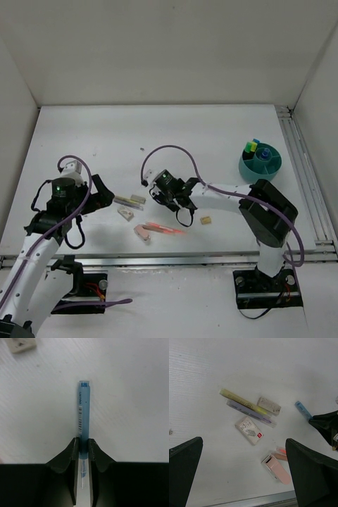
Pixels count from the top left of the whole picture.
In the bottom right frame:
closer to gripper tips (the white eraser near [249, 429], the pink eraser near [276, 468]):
The white eraser.
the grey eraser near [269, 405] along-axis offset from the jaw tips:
13.4 centimeters.
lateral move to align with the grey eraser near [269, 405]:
Right: 4.9 centimeters.
